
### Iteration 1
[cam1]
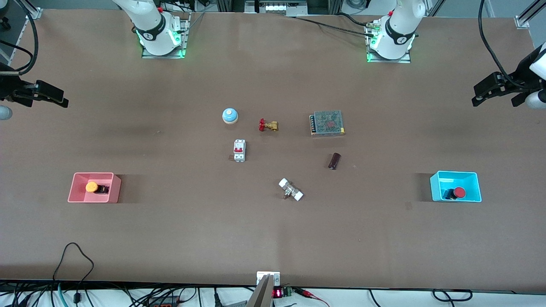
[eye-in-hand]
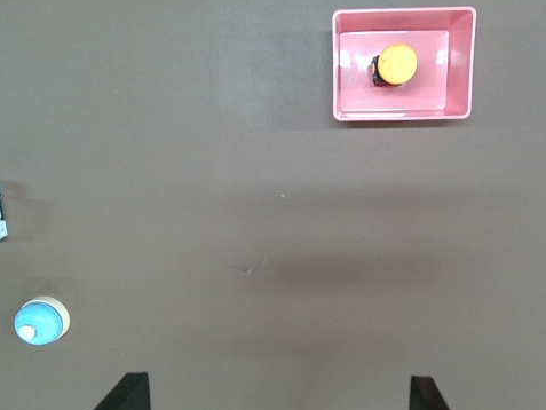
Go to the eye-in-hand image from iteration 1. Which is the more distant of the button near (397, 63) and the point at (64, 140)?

the point at (64, 140)

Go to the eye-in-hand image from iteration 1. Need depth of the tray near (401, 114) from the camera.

roughly 500 mm


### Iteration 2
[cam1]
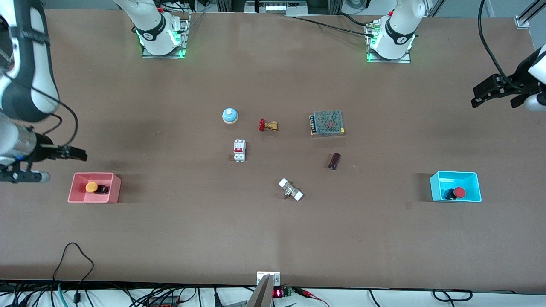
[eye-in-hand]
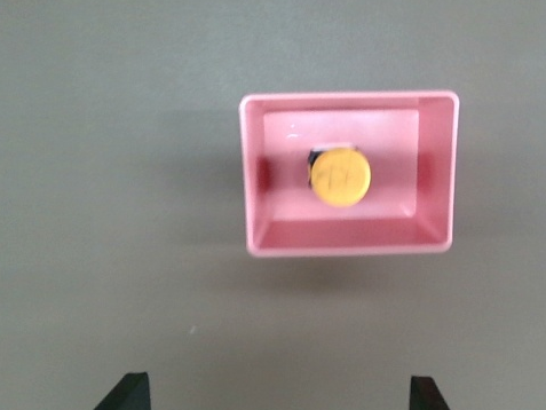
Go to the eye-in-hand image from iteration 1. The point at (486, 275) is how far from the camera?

roughly 548 mm


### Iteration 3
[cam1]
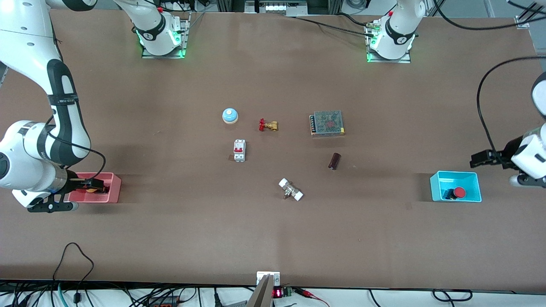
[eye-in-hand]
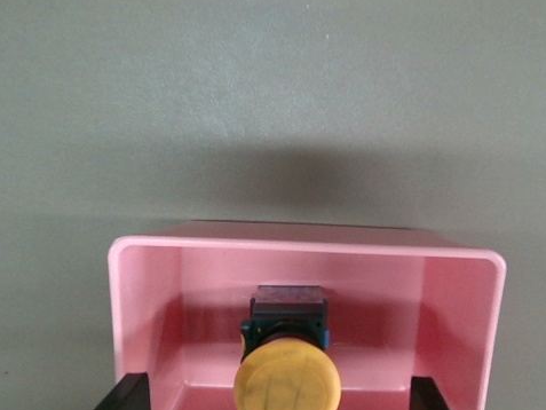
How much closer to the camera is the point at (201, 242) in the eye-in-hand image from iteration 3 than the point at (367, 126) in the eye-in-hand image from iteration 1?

372 mm

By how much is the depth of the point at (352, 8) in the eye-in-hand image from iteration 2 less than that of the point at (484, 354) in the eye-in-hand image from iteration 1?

222 mm

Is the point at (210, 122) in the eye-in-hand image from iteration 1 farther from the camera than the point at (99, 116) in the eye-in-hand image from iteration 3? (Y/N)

Y

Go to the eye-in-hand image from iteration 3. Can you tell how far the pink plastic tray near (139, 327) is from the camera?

roughly 176 mm

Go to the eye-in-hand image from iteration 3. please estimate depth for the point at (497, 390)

roughly 238 mm

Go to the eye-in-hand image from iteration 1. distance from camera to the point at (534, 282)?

roughly 542 mm

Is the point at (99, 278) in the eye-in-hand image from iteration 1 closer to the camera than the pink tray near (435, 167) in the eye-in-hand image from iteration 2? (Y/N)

N

